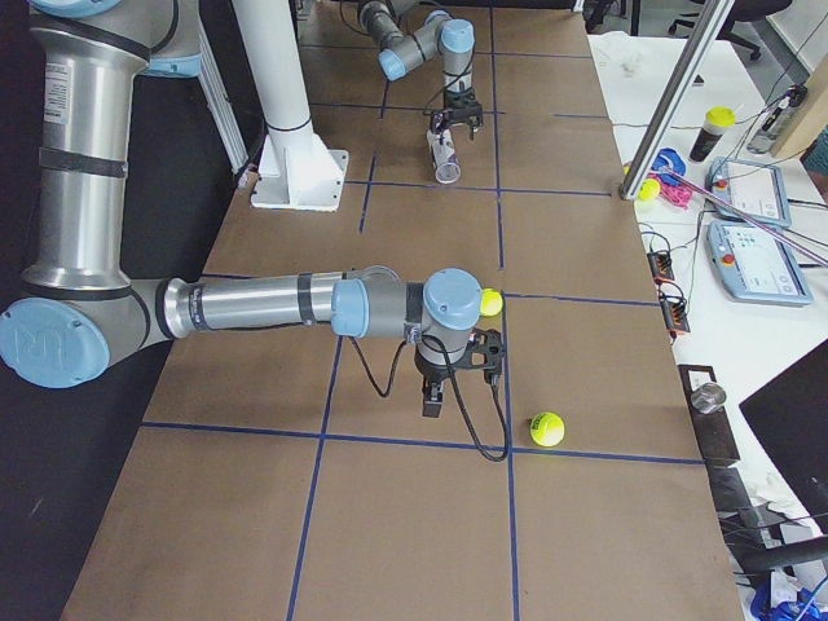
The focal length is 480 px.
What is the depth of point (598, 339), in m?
1.159
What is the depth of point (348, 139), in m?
1.601
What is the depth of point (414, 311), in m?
0.608
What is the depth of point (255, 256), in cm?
130.9
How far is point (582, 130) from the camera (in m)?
1.638
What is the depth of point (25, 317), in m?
0.549
